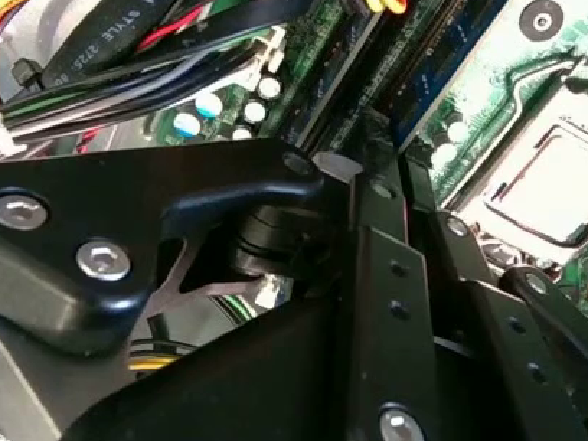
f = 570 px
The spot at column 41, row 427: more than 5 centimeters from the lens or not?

yes

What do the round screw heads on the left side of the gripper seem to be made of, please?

Silvery metal

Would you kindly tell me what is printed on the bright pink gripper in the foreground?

The gripper in the foreground is actually black rather than bright pink, and I can't see any printing on it.

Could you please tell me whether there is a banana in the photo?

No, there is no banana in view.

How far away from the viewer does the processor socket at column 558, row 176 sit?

That's 16.9 centimeters.

